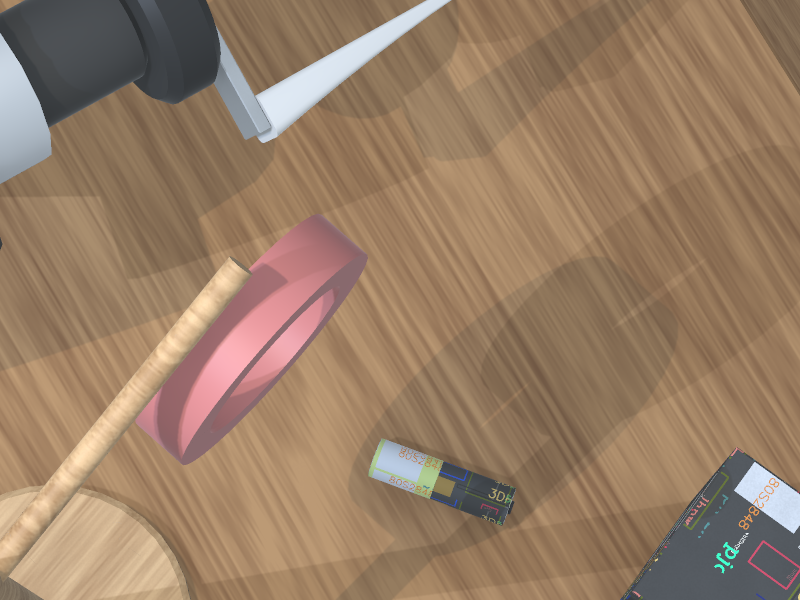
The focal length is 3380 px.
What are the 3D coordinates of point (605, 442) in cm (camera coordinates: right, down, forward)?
(9.3, 6.5, 153.8)

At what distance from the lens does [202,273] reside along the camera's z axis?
61.04 inches

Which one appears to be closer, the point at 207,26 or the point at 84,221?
the point at 207,26

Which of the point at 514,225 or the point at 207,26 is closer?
the point at 207,26

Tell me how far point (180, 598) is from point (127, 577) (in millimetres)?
26

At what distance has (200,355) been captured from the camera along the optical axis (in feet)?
4.168

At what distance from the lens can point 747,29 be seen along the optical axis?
5.143ft

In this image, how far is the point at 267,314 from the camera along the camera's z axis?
4.163ft

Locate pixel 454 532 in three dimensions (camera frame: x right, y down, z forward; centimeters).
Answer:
(2.5, 10.5, 153.1)

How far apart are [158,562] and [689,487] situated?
0.243 metres

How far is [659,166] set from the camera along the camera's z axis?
1.558 meters

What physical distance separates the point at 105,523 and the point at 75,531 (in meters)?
0.014

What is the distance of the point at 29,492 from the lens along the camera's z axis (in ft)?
4.990

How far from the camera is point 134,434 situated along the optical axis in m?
1.539

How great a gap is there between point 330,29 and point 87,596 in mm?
285

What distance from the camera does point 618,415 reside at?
1540 millimetres

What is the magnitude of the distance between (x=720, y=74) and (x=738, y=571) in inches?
13.06

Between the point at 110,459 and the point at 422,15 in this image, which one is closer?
the point at 422,15

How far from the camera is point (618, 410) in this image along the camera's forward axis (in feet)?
5.052

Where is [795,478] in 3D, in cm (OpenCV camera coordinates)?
(18.0, 8.1, 153.5)
